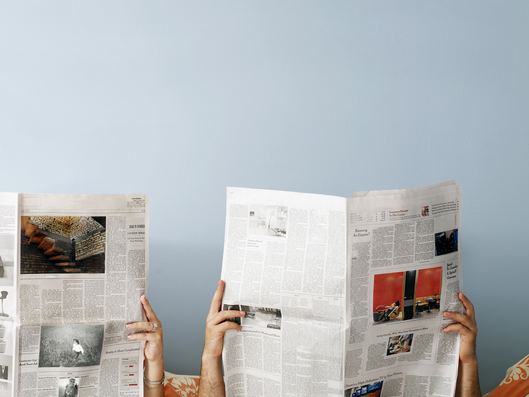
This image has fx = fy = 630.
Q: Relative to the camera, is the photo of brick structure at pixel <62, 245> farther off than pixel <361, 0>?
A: No
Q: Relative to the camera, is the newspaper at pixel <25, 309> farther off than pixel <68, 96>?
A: No
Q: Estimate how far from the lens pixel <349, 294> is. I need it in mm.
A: It's roughly 1474 mm from the lens.
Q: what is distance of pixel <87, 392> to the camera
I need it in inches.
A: About 58.3 in.
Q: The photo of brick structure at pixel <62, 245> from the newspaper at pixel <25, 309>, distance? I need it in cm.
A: They're about 17.3 cm apart.
